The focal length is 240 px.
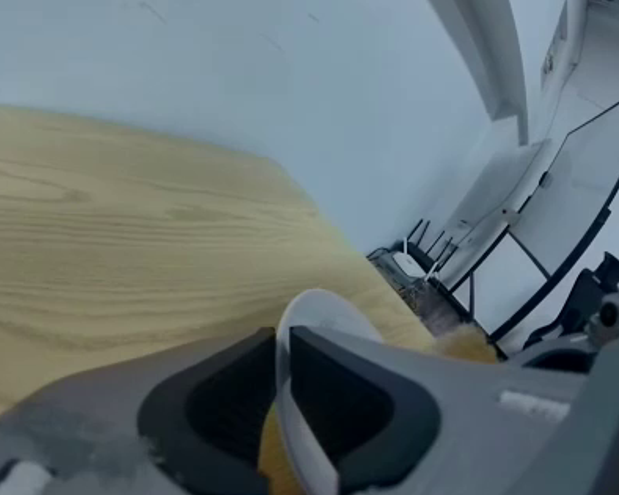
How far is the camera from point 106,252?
14.4 cm

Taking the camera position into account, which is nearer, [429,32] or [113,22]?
[113,22]

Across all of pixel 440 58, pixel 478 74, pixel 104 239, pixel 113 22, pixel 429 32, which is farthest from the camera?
pixel 478 74

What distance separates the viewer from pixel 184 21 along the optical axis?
23.8 centimetres

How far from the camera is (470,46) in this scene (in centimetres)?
60.9

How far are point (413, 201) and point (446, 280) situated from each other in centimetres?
111.1

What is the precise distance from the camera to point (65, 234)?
0.128 meters

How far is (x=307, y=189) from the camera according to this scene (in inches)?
26.62

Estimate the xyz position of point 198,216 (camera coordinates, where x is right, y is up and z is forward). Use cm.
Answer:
(-11.8, 3.1, 23.4)

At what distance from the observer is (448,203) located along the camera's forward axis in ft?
4.745

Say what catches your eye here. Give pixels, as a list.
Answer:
- white plate [307,436]

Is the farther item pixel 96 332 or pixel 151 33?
pixel 151 33

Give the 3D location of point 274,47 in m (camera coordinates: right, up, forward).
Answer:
(-0.057, 0.377, 0.349)

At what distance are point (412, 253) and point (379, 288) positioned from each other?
3.712 ft

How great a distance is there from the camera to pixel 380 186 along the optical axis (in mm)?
883

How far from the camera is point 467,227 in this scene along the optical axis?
173.2 cm

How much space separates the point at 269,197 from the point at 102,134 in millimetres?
276

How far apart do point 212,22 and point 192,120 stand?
0.595 ft
